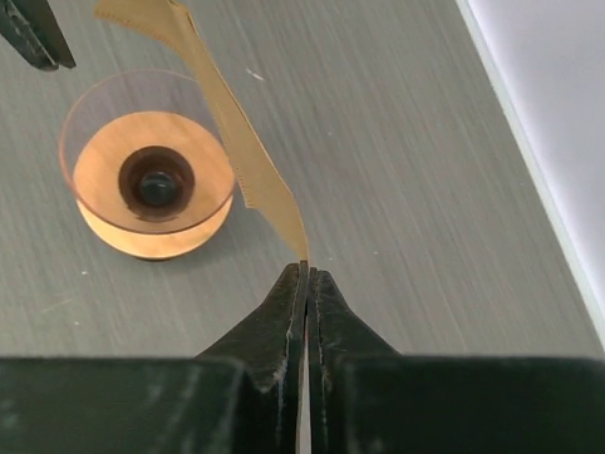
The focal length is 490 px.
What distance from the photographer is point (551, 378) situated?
34 millimetres

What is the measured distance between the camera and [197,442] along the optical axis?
3.2 centimetres

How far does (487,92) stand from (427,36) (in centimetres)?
11.5

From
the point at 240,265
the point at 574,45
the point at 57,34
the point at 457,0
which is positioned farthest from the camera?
the point at 457,0

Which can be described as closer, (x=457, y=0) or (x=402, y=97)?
(x=402, y=97)

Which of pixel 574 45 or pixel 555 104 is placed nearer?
pixel 574 45

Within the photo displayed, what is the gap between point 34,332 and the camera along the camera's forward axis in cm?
47.3

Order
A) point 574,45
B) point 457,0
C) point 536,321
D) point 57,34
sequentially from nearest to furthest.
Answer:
1. point 57,34
2. point 574,45
3. point 536,321
4. point 457,0

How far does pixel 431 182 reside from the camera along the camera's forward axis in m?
0.628

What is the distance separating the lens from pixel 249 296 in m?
0.536

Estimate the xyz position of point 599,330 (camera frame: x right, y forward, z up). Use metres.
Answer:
(0.407, 0.660, -0.142)

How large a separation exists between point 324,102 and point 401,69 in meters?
0.125

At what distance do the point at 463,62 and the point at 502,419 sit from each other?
28.60 inches

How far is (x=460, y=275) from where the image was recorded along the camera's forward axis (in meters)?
0.614

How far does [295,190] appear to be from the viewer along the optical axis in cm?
57.4

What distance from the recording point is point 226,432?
0.127 ft

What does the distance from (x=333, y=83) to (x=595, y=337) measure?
0.492 meters

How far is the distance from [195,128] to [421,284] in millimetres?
336

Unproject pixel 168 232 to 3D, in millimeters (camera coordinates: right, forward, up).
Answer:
(-102, 378, -4)

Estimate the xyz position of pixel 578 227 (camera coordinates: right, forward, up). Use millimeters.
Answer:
(382, 667, -1)

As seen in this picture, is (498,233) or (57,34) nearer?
(57,34)

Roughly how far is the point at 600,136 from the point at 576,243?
0.522ft

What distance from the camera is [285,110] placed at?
589 mm
